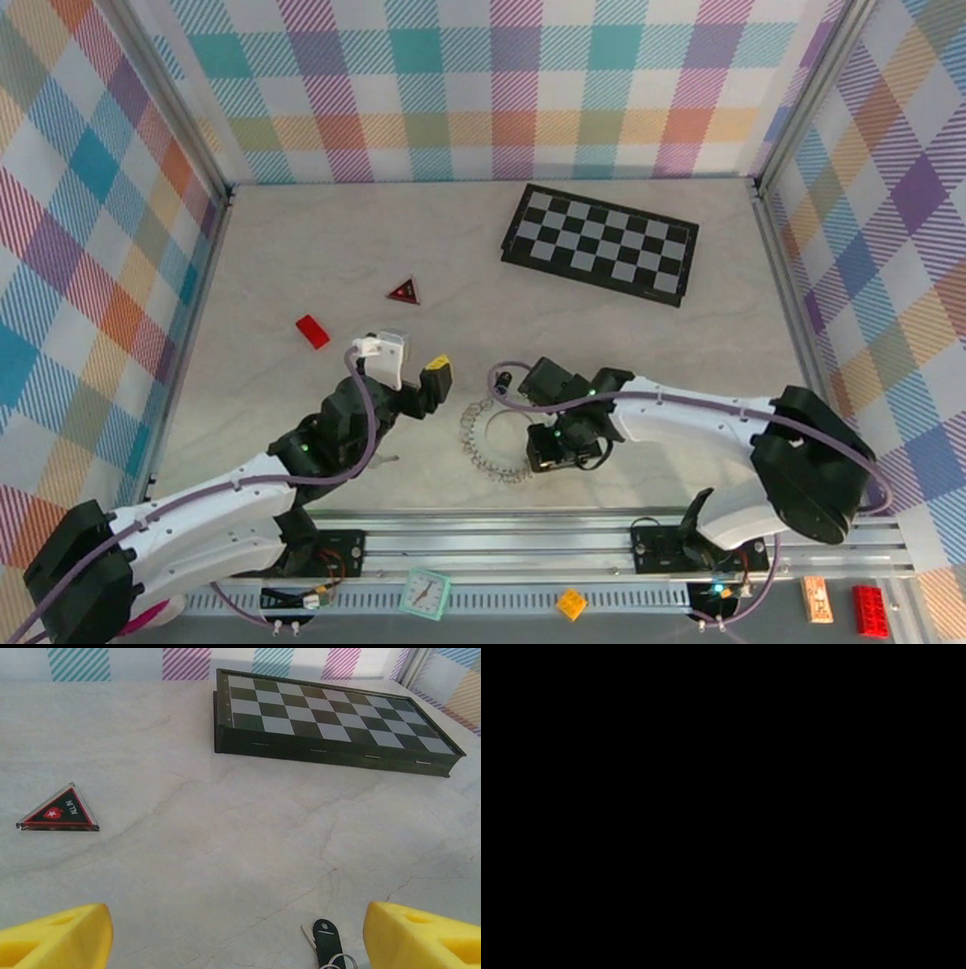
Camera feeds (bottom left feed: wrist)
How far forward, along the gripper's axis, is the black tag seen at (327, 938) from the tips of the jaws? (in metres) 0.12 m or so.
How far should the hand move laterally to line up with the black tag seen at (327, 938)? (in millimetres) 75 mm right or so.
